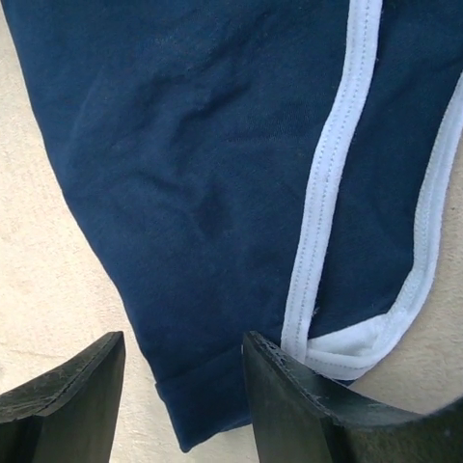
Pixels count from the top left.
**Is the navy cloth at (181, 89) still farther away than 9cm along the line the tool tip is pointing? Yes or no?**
no

